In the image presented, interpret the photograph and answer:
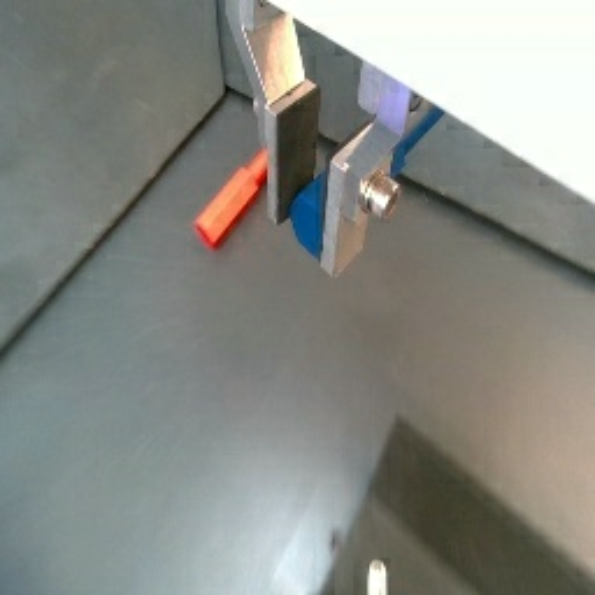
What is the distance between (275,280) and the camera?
28.3 cm

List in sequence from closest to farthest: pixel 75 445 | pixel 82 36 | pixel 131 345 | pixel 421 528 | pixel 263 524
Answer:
pixel 421 528, pixel 263 524, pixel 75 445, pixel 131 345, pixel 82 36

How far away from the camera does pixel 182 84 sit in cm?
35.6

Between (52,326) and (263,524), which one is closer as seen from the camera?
(263,524)

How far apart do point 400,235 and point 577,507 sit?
6.50 inches

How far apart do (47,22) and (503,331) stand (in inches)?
15.52

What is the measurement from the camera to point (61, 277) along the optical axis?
0.307 meters

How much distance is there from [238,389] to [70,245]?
0.599ft

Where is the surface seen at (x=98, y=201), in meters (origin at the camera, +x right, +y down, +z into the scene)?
(-0.170, -0.066, 0.320)

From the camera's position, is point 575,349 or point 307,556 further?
point 575,349

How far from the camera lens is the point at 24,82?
11.46 inches

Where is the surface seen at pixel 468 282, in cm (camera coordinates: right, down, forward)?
(12.7, -0.9, 25.8)

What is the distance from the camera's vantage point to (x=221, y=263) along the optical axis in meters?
0.297

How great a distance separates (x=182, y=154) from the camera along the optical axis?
0.360 m

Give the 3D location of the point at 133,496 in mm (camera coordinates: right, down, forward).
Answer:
(-101, 94, 232)

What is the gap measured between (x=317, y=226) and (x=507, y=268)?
0.181 meters

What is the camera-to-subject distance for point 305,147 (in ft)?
0.478

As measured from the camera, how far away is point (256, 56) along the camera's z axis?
120 mm

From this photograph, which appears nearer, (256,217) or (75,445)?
(75,445)

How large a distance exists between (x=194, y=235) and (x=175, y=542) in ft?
0.591

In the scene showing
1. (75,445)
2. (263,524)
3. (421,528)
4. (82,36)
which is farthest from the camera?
(82,36)

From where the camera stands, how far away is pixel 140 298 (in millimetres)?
295

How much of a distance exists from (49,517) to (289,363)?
0.566 ft
